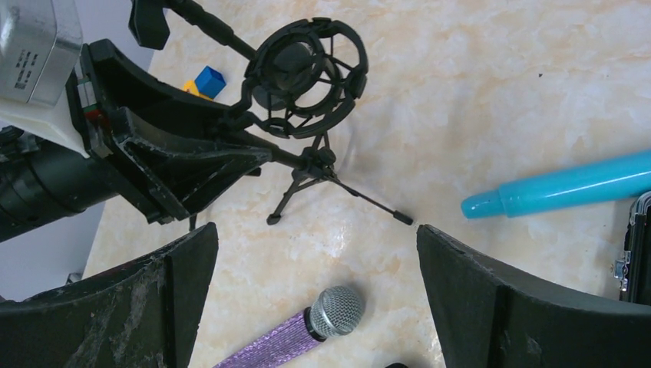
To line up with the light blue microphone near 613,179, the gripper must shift right.
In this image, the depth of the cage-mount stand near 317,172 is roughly 363 millimeters.
